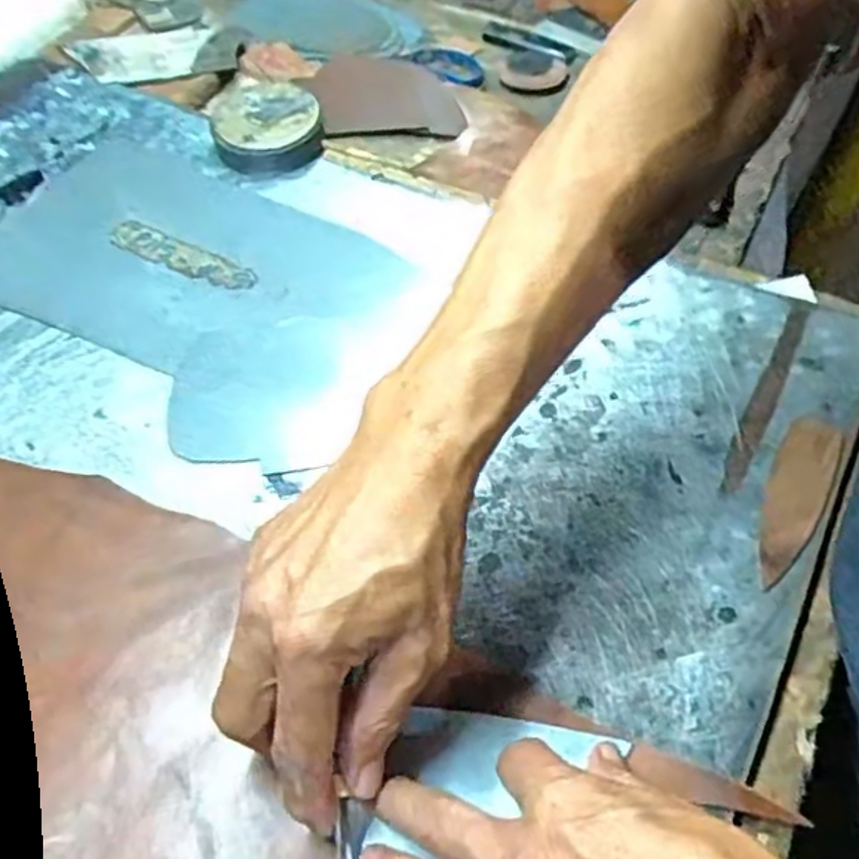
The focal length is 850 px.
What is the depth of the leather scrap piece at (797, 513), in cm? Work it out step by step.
Endpoints: (825, 421), (764, 587)
Physical size ≈ 8.6 cm
Apparent size = √((825 - 764)² + (587 - 421)²) = 177 px
Depth = focal length × physical size / apparent size = 850 × 8.6 / 177 = 41.3 cm
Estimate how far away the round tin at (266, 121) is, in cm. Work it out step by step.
Endpoints: (209, 128), (324, 129)
Physical size ≈ 8.1 cm
Apparent size = √((324 - 209)² + (129 - 128)²) = 115 px
Depth = focal length × physical size / apparent size = 850 × 8.1 / 115 = 59.9 cm
